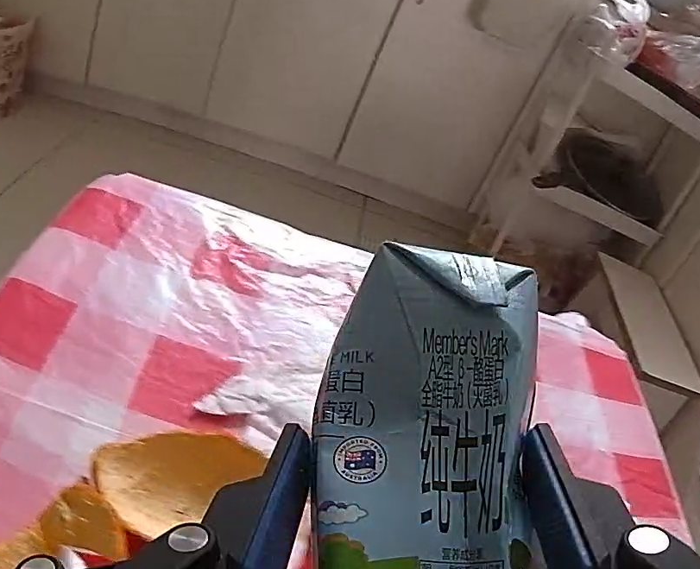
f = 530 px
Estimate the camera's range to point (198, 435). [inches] 9.5
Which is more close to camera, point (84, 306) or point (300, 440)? point (300, 440)
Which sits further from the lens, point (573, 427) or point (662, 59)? point (662, 59)
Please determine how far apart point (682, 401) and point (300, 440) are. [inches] 36.7
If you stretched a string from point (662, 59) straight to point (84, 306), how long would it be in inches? 43.7
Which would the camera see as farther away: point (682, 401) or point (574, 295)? point (574, 295)
